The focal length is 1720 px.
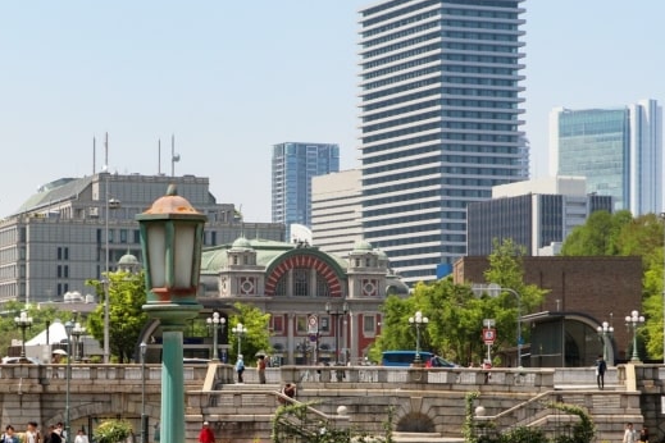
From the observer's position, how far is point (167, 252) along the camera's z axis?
43.9 feet

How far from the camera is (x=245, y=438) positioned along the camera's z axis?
75.3m

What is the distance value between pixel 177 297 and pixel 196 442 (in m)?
62.8

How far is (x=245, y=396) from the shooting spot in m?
75.7

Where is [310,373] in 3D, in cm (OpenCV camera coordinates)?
(-100, 697, 7870)

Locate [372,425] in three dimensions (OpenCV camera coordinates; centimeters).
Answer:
(179, 917, 7685)

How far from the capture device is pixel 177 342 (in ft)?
42.6

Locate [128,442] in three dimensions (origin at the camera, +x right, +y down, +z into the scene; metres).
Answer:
(-8.20, 8.90, 68.71)

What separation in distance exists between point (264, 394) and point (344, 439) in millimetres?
15621

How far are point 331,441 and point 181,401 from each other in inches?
1874

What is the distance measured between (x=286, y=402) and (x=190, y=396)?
10.6 m

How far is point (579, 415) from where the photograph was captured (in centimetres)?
6178

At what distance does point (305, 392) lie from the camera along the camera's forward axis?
77.0 metres

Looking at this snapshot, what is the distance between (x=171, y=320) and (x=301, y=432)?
47705mm

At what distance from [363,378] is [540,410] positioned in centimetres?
936

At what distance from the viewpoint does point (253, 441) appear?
74.7 metres

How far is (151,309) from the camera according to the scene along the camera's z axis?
1339cm

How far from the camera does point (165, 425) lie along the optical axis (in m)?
13.2
